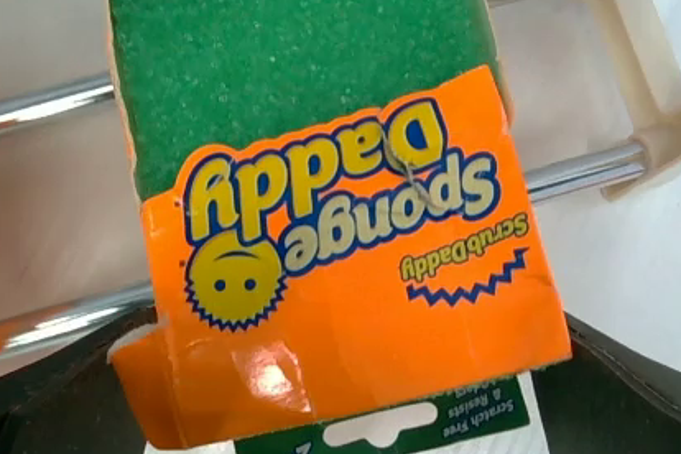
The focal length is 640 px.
<question>Is `depth(the rod at (43, 329)) - depth(the orange pack at (351, 264))` negative or positive?</question>
<answer>positive</answer>
<question>In a copy of this image mirrored top-to-bottom, is the rod at (43, 329) to the left or right of the orange pack at (351, 264)?</question>
<answer>left</answer>
<question>If the orange pack at (351, 264) and the rod at (43, 329) swapped places, would the orange pack at (351, 264) look smaller to the camera afterward?</question>
<answer>yes</answer>
<question>If one person said the orange pack at (351, 264) is left of the rod at (43, 329) and another said the rod at (43, 329) is left of the orange pack at (351, 264), which claim would be wrong, the first claim or the second claim?</question>
<answer>the first claim</answer>
